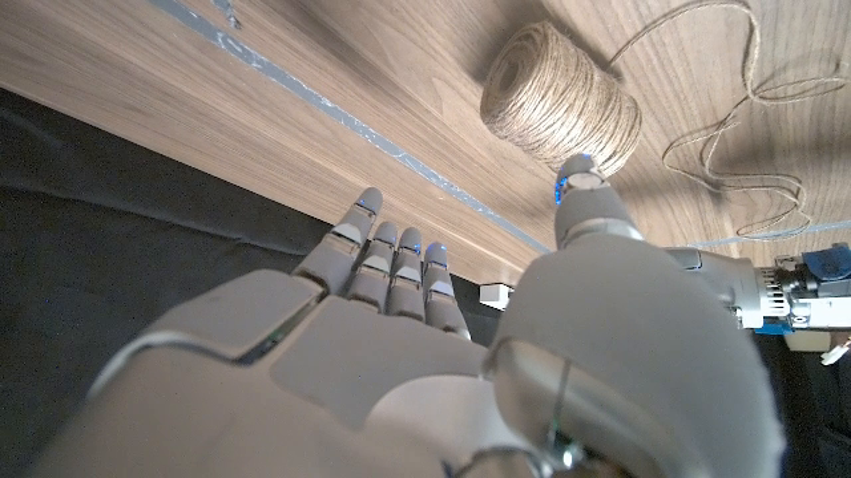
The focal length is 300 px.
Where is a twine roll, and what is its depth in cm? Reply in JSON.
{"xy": [560, 110], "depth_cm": 18.5}
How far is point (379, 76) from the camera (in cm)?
25.3
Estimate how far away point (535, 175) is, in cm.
35.2
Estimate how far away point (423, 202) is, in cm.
44.3
